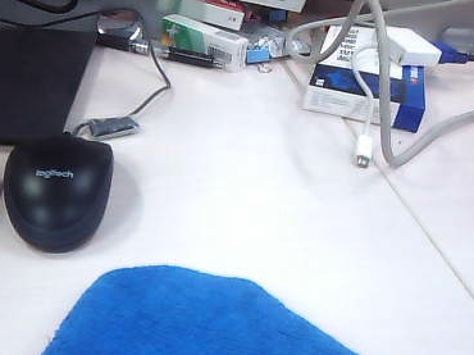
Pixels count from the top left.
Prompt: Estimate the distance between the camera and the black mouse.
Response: The black mouse appears at a camera distance of 32.4 cm.

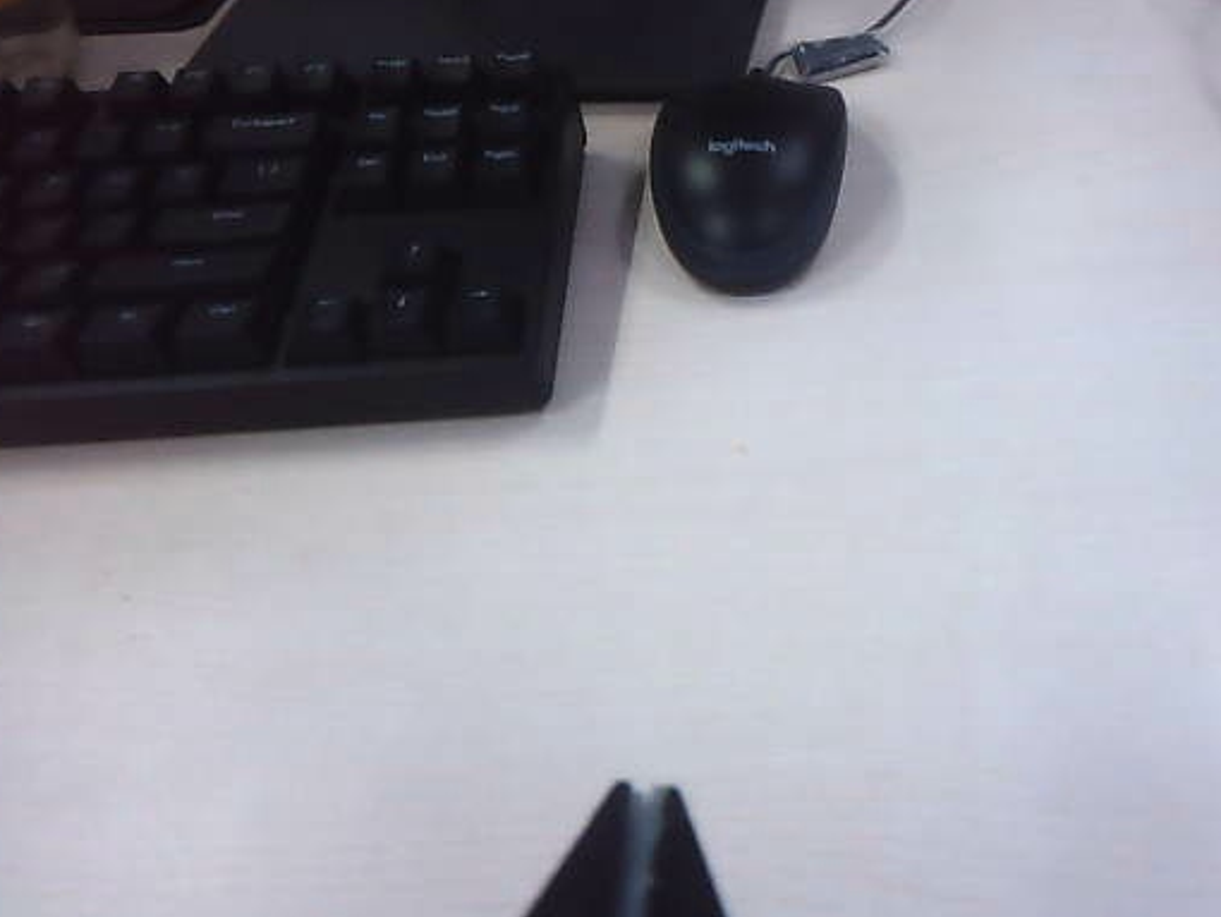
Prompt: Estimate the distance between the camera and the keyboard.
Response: The keyboard appears at a camera distance of 30.9 cm.

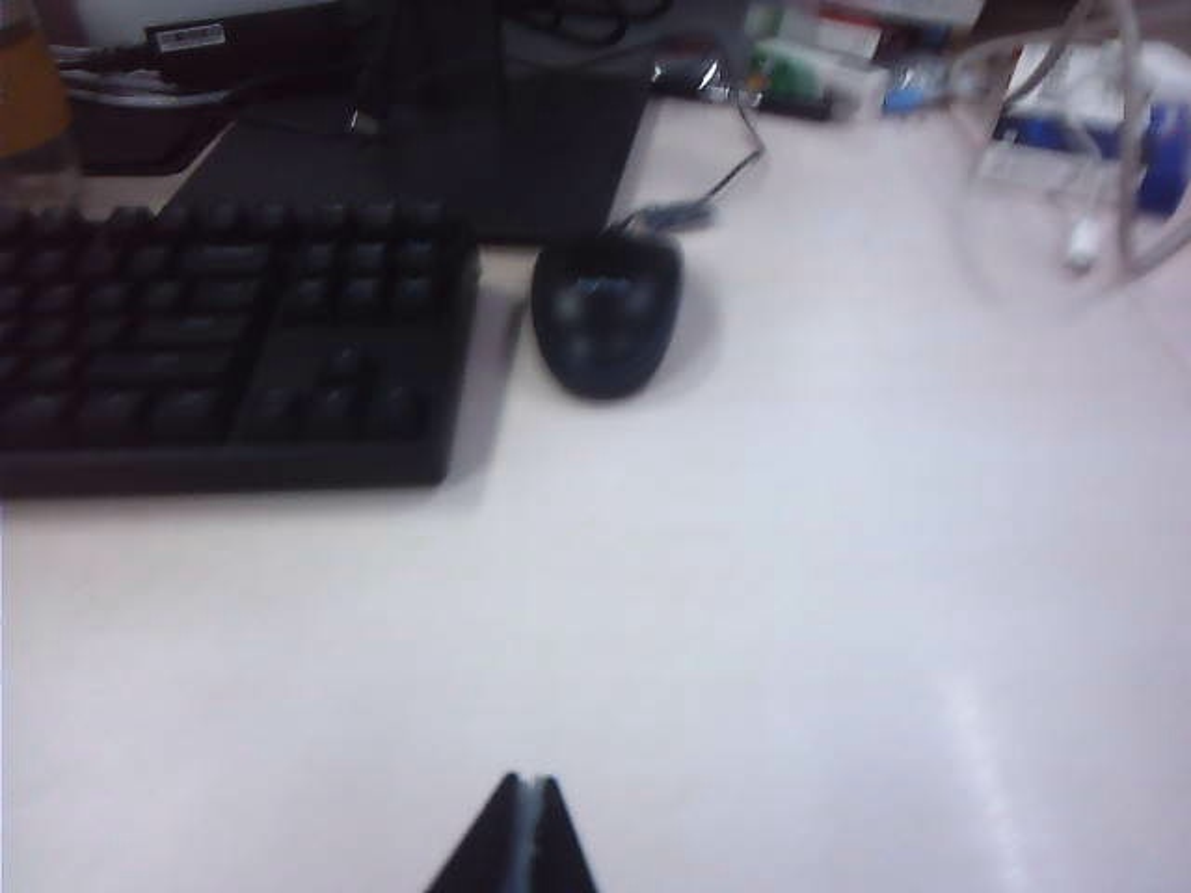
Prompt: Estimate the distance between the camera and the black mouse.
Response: The black mouse appears at a camera distance of 32.2 cm.

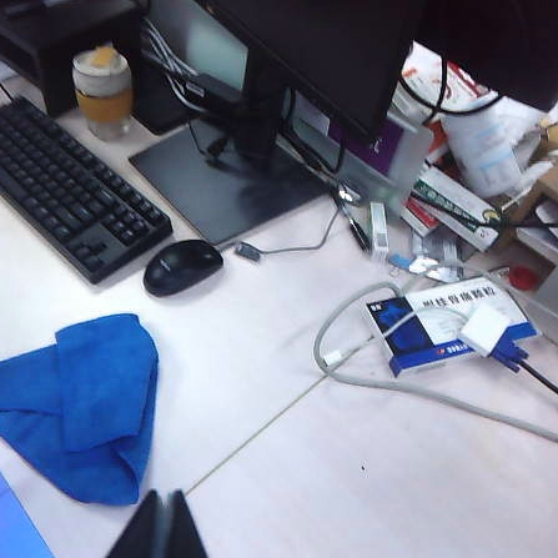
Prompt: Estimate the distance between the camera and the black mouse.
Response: The black mouse appears at a camera distance of 72.4 cm.

